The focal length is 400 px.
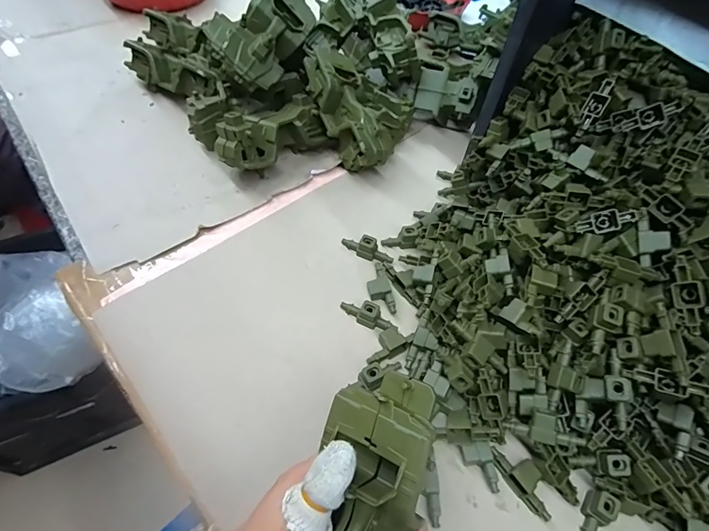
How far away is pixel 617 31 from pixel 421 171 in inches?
10.90

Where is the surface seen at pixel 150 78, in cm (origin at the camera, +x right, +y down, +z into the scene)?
(-33.1, -30.5, 66.7)

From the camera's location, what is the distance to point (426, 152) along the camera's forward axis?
2.037 feet

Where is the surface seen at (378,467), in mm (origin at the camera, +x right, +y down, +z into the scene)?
(18, 145, 286)

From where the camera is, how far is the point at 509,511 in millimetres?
347

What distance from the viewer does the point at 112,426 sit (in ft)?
3.456

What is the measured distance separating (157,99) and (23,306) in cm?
42.5

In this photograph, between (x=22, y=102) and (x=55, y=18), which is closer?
(x=22, y=102)

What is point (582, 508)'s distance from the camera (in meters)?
0.347

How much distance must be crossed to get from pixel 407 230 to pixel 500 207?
12.0 centimetres

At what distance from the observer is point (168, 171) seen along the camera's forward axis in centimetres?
59.1

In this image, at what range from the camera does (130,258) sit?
1.594 feet

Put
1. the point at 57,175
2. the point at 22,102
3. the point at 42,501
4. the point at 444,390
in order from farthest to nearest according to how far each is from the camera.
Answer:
the point at 42,501, the point at 22,102, the point at 57,175, the point at 444,390

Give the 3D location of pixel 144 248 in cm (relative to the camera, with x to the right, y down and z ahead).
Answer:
(-25.2, -2.0, 49.4)

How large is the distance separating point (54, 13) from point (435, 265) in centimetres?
97.2

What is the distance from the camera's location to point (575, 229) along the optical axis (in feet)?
1.270

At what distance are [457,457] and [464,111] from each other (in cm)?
48.3

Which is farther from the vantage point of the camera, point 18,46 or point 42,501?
point 42,501

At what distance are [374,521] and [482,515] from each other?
0.122 meters

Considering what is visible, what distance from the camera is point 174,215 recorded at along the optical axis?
536mm

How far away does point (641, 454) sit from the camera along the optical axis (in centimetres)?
33.7

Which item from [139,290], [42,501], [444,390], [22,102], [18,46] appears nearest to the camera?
[444,390]

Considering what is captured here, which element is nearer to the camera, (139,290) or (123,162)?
(139,290)
